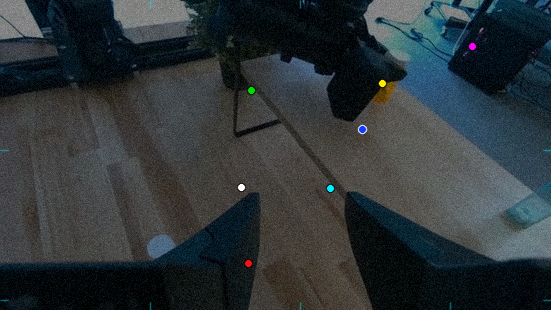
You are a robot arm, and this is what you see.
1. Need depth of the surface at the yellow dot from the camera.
About 26.7 centimetres
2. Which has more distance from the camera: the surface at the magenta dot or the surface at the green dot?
The surface at the magenta dot
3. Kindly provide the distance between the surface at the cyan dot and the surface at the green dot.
About 26.9 centimetres
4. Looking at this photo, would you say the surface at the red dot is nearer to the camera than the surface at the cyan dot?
Yes
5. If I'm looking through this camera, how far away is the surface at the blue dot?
About 33.2 centimetres
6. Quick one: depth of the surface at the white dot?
About 43.1 centimetres
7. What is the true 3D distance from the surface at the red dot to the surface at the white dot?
About 35.4 centimetres
